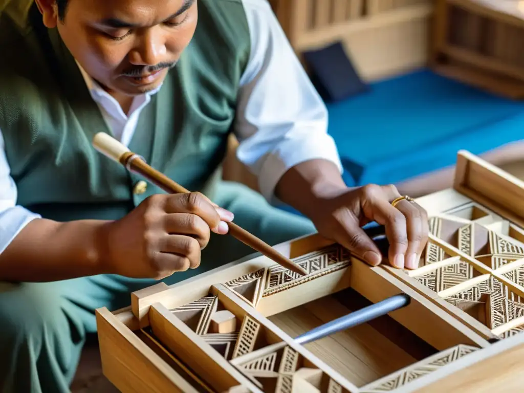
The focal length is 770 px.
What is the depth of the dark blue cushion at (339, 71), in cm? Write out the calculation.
Edge pixels: (318, 48), (348, 97)
Physical span ≈ 19.5 cm
Span in pixels = √((348 − 318)² + (97 − 48)²) = 57 px
Depth = focal length × physical span / span in pixels = 770 × 19.5 / 57 = 263.4 cm
